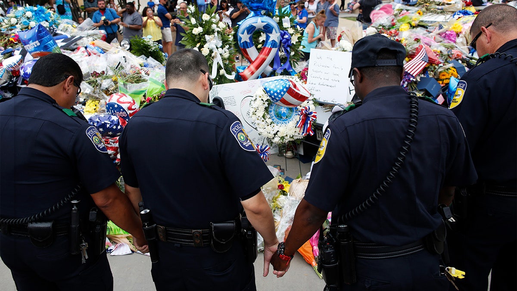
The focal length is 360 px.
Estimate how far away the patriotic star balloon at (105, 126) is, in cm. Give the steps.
Opposite edges: (90, 124), (122, 126)
Real size ≈ 30.8 cm
Size in the image = sqrt((122 - 90)^2 + (126 - 124)^2) = 32 px
Depth = focal length * real size / size in the image = 360 * 30.8 / 32 = 346.5 cm
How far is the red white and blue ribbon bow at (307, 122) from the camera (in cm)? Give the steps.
Opposite edges: (308, 106), (304, 136)
Real size ≈ 33.7 cm
Size in the image = sqrt((308 - 304)^2 + (136 - 106)^2) = 30 px
Depth = focal length * real size / size in the image = 360 * 33.7 / 30 = 404.4 cm
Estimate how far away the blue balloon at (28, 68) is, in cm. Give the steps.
Opposite edges: (37, 58), (27, 81)
Real size ≈ 35.5 cm
Size in the image = sqrt((37 - 27)^2 + (81 - 58)^2) = 25 px
Depth = focal length * real size / size in the image = 360 * 35.5 / 25 = 511.2 cm
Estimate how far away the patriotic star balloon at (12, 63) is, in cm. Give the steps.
Opposite edges: (1, 62), (22, 62)
Real size ≈ 35.9 cm
Size in the image = 22 - 1 = 21 px
Depth = focal length * real size / size in the image = 360 * 35.9 / 21 = 615.4 cm
